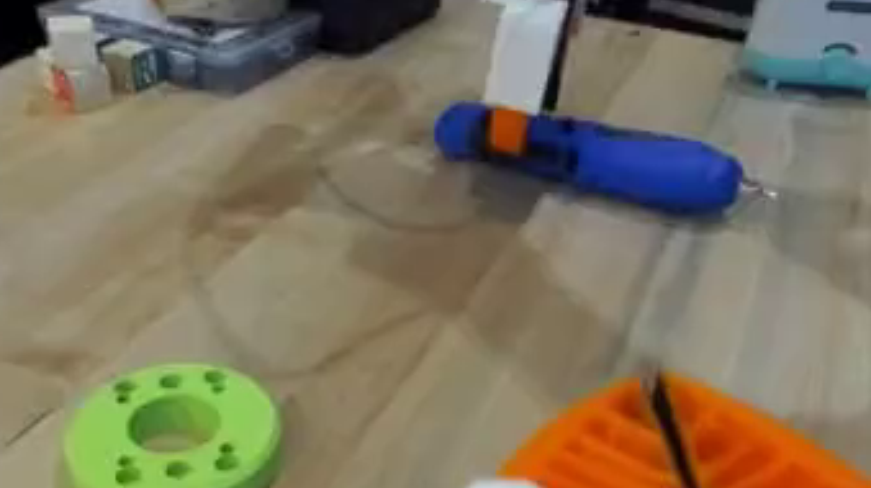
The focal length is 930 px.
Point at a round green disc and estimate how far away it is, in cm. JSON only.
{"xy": [173, 430], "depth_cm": 40.9}
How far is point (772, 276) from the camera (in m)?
0.556
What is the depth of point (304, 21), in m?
0.772
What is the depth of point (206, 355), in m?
0.462
